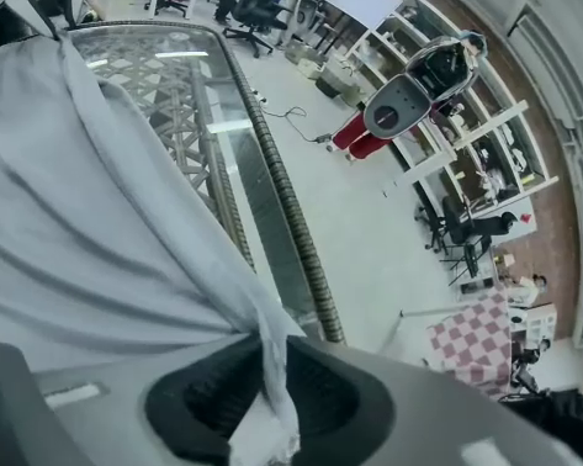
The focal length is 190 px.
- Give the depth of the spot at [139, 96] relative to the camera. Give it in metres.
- Around 0.123 m.
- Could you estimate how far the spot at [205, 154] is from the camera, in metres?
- Looks like 0.138 m.
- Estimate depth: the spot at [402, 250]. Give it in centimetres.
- Estimated at 171.2 cm.
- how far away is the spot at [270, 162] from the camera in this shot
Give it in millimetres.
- About 162 mm from the camera.
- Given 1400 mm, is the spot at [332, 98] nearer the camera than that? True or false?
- False.
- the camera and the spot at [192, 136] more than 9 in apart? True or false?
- False.
